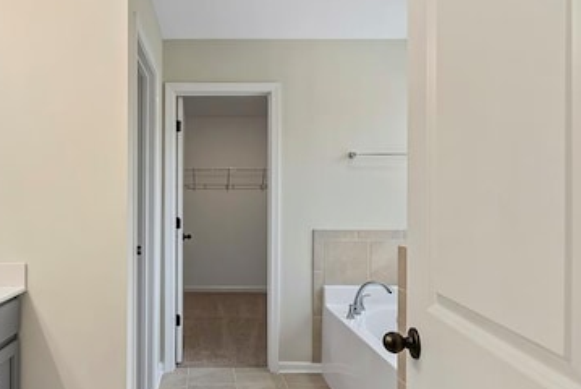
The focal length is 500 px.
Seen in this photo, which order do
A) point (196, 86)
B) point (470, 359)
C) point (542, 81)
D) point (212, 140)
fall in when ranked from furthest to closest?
point (212, 140) → point (196, 86) → point (470, 359) → point (542, 81)

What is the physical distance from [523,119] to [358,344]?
7.57 feet

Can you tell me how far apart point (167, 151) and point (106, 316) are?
1675mm

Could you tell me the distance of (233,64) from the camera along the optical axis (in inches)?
143

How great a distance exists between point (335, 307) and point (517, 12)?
3.04 meters

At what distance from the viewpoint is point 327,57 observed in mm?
3736

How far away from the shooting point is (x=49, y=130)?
196cm

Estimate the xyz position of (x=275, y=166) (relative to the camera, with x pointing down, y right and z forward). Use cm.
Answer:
(-20, -12, 364)

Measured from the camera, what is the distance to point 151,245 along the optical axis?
121 inches

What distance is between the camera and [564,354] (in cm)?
59

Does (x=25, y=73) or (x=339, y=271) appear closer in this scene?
(x=25, y=73)

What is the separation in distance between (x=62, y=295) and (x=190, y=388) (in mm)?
1521

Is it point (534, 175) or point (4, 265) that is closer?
point (534, 175)

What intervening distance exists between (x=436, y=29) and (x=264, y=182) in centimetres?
598

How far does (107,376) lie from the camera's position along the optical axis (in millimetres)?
1976

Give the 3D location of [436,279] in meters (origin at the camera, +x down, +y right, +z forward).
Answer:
(0.15, 0.25, 0.93)

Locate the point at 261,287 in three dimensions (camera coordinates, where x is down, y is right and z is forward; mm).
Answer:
(1292, -433, 6932)

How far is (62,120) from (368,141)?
234 cm

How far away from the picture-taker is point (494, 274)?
731mm

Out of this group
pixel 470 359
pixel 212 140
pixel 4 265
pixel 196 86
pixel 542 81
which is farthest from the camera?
pixel 212 140

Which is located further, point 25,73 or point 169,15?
point 169,15

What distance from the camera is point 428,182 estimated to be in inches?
37.9

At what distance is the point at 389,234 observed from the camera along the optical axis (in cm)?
377
